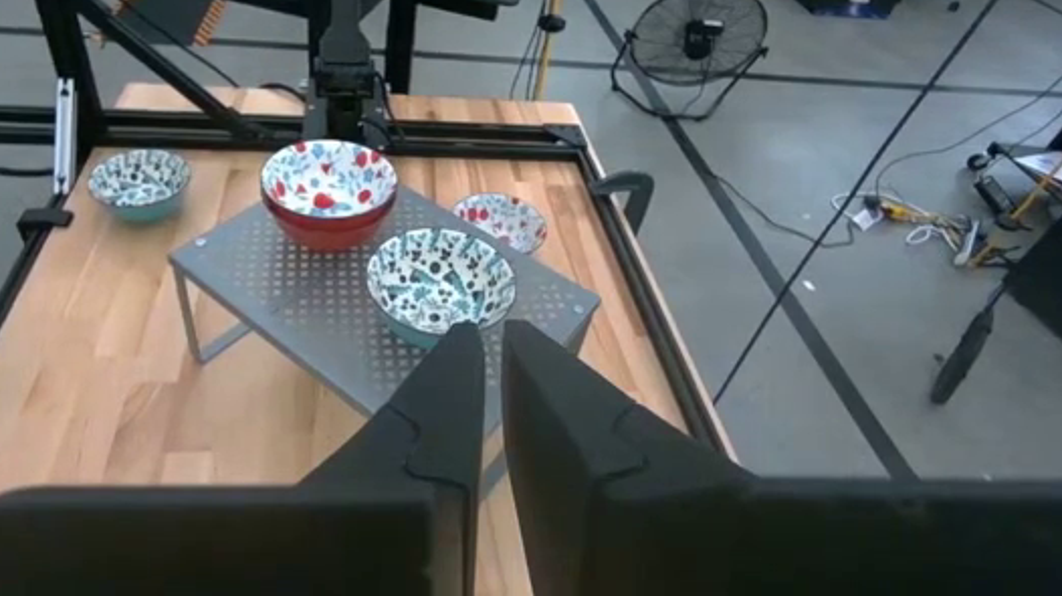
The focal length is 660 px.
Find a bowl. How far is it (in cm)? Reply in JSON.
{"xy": [441, 275], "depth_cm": 56.7}
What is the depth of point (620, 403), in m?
0.075
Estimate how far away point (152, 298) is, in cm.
73.6
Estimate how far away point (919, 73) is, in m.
3.532
